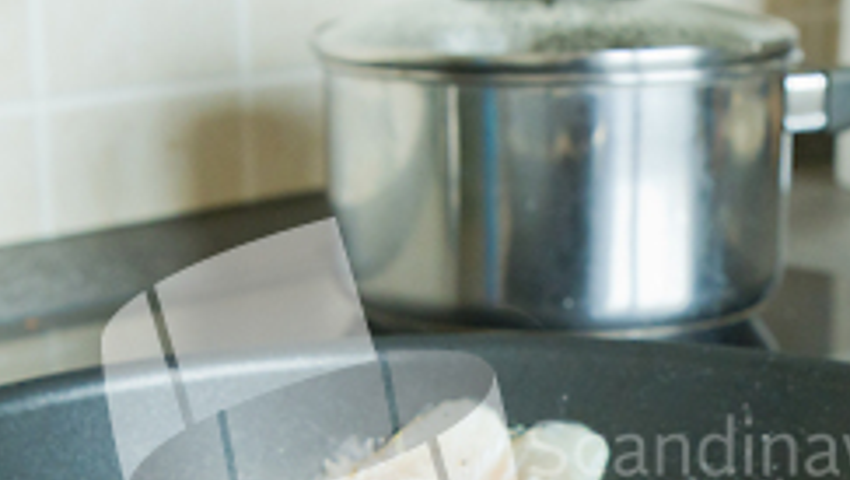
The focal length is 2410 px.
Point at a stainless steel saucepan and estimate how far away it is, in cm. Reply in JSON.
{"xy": [589, 138], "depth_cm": 89.3}
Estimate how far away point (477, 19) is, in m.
0.912
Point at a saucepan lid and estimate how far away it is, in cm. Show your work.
Pixel: (554, 12)
Opposite edges: (316, 36), (792, 26)
Apparent size = sqrt((792 - 316)^2 + (36 - 26)^2) = 476 px
True size ≈ 18.0 cm
Distance = focal length * true size / apparent size = 2410 * 18.0 / 476 = 91.1 cm
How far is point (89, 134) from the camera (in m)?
1.011
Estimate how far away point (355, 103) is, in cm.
92.8
